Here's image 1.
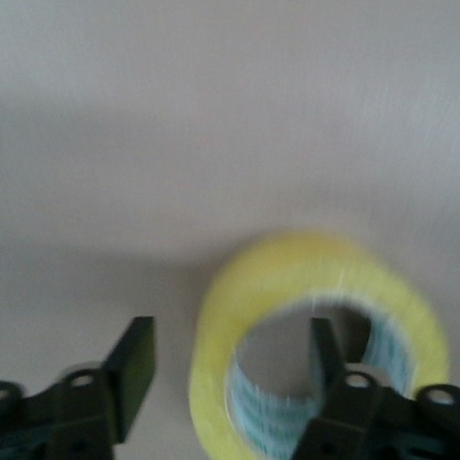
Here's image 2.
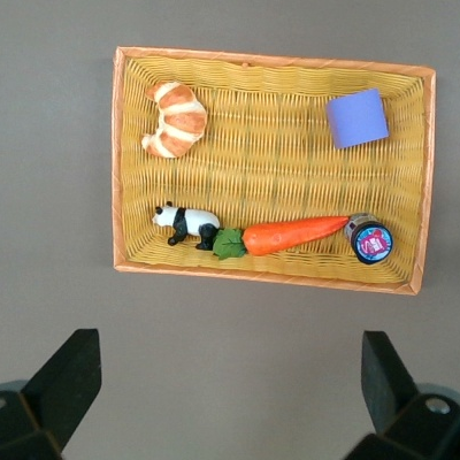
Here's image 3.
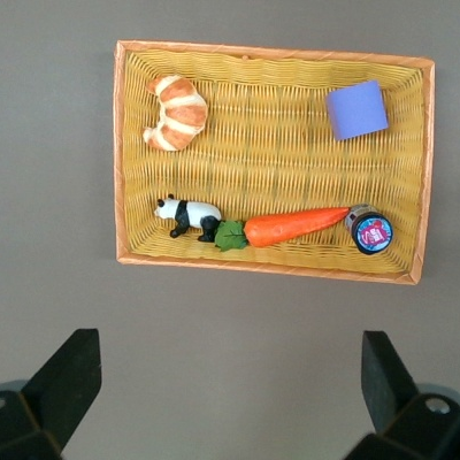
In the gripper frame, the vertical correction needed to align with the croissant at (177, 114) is 4.8 inches up.
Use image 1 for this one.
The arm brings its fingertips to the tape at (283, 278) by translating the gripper 0.8 inches to the right, 0.9 inches up and 0.9 inches forward.
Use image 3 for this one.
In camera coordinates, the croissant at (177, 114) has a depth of 22.2 inches.
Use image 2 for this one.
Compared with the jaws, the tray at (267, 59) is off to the right.
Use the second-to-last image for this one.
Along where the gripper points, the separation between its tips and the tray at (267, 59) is 15.5 inches.
